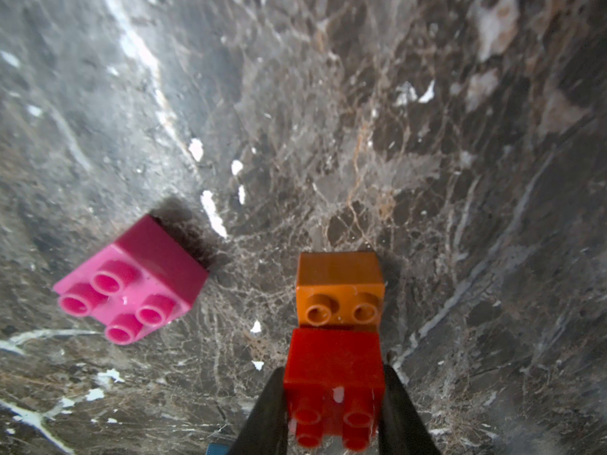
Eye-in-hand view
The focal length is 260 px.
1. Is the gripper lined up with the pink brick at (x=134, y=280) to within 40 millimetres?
No.
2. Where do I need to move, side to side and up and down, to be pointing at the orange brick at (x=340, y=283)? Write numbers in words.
Right three millimetres, then up thirty-three millimetres.
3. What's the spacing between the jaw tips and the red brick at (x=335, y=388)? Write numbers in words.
Seventeen millimetres.
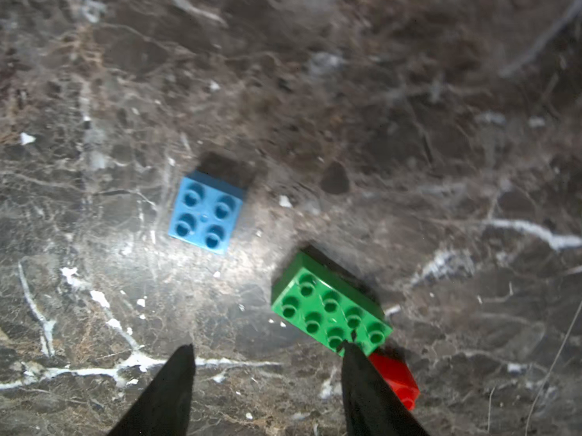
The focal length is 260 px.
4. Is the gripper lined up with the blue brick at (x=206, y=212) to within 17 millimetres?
No.
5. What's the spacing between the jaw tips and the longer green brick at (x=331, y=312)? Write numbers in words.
Sixty-two millimetres.
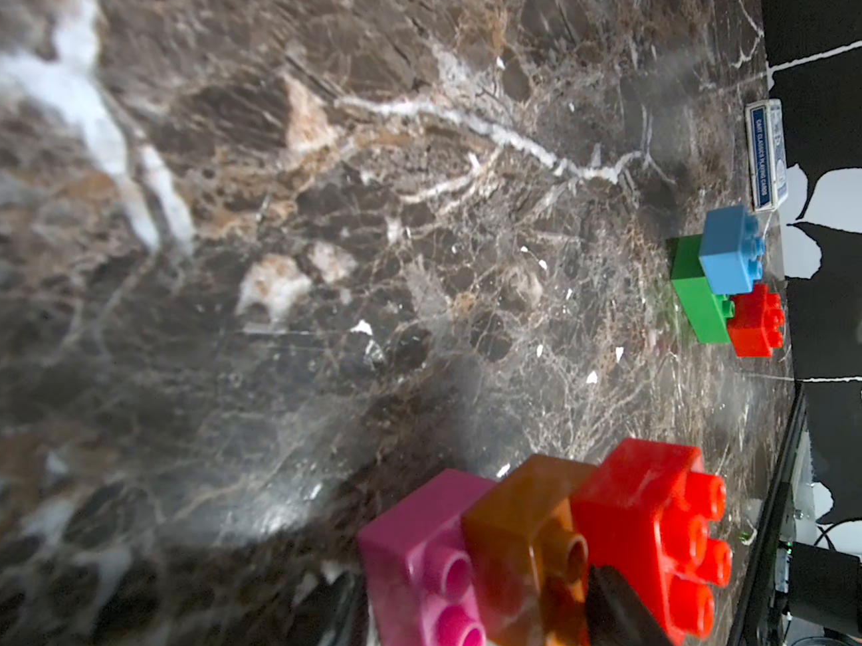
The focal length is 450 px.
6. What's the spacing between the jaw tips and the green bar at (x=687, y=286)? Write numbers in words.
Two hundred twenty-four millimetres.
